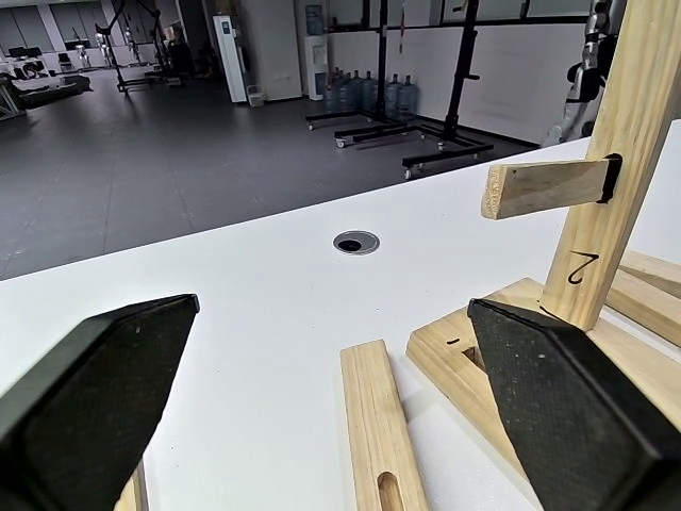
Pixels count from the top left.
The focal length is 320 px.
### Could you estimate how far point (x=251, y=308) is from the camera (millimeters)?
314

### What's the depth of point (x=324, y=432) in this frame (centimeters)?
21.5

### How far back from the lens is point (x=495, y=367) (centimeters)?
8.0

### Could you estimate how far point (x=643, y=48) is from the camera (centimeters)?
16.6

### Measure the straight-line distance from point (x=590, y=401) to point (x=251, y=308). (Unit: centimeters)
29.1

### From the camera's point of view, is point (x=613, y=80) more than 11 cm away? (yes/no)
yes

